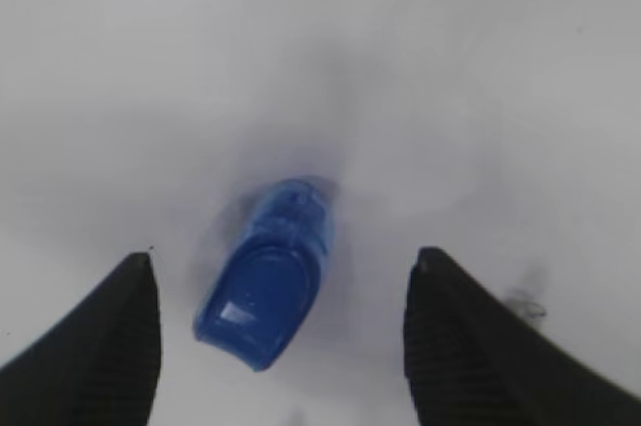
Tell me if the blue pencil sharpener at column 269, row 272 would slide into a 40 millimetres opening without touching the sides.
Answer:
Yes
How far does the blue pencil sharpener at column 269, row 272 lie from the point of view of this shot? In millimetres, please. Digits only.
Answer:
125
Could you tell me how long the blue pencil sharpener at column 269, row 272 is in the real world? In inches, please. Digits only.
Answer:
1.7
